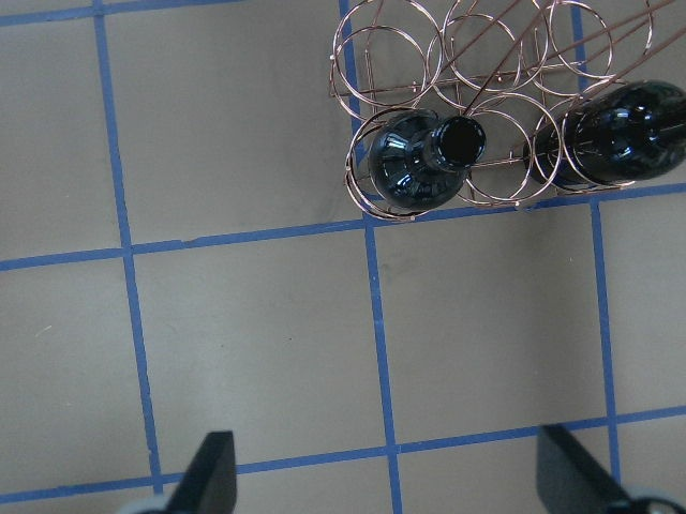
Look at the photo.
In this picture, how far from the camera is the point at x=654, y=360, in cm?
52.9

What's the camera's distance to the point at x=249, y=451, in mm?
514

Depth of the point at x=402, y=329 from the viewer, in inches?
20.3

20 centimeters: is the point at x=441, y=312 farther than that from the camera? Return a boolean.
true

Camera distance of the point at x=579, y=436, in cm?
53.0

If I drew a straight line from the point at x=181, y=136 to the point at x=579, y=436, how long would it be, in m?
0.520

